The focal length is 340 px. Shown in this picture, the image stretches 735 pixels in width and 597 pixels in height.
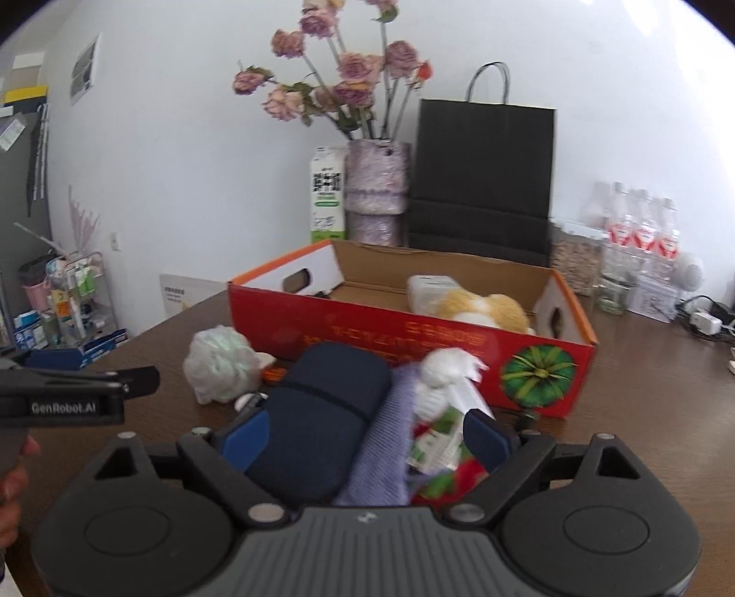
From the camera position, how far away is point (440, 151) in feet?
1.798

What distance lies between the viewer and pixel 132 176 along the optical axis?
103.3 centimetres

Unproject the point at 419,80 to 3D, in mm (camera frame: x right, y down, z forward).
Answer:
(78, -383, 413)

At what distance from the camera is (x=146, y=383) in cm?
17.9

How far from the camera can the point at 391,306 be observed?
453 mm

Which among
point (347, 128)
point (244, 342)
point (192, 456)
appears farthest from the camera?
point (347, 128)

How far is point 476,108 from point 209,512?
0.661 m

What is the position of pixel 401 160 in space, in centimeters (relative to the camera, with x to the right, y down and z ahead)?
(6.4, -32.5, 59.0)

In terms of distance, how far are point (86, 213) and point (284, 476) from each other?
6.428 ft

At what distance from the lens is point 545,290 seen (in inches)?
16.27

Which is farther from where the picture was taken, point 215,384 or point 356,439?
point 215,384

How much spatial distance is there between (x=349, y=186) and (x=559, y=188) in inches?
16.97

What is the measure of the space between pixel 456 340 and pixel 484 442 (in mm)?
146

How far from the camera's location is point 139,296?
128.3 centimetres

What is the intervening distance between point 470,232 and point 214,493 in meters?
0.605

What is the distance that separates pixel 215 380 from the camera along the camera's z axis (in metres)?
0.243

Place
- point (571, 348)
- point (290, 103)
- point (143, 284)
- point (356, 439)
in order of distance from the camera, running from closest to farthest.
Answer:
point (356, 439) < point (571, 348) < point (290, 103) < point (143, 284)

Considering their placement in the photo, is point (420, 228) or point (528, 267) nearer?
point (528, 267)

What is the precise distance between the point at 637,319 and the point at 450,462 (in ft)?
1.681

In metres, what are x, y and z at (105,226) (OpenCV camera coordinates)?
(-1.251, -0.504, 1.219)

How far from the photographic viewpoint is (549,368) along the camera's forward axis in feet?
0.761

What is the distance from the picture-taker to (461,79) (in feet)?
1.792

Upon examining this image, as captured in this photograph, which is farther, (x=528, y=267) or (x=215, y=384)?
(x=528, y=267)
